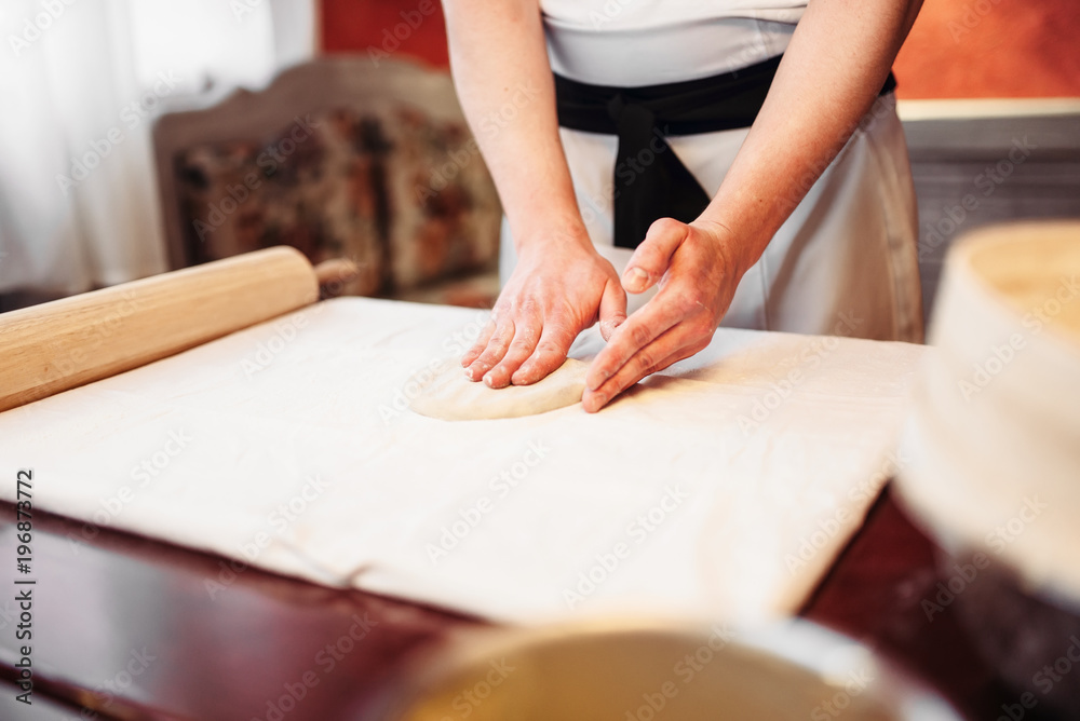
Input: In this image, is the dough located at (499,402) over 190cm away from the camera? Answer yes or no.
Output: No
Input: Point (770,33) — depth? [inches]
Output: Approx. 49.1in
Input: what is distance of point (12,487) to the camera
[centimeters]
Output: Approx. 86.3cm
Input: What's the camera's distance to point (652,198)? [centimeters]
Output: Approx. 131.2cm
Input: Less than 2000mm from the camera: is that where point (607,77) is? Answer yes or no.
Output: Yes
